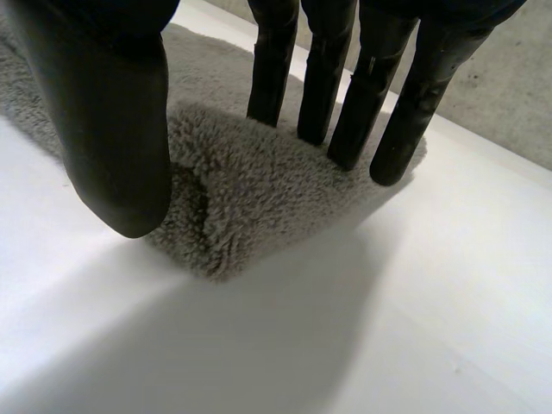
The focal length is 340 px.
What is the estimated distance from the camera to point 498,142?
56.1 centimetres

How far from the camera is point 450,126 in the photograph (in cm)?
54.5

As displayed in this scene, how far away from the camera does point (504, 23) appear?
0.510 m

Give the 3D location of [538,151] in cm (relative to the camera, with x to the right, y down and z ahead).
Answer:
(42.3, -8.4, 53.6)

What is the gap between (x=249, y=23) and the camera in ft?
2.326

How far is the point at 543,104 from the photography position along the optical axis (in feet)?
1.689

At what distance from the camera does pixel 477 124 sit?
57.0 cm

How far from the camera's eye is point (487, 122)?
0.561m

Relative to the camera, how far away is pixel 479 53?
1.762 ft

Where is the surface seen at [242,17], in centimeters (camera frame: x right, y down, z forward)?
(-6.6, -41.0, 74.3)

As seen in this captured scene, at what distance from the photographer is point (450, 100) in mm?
580
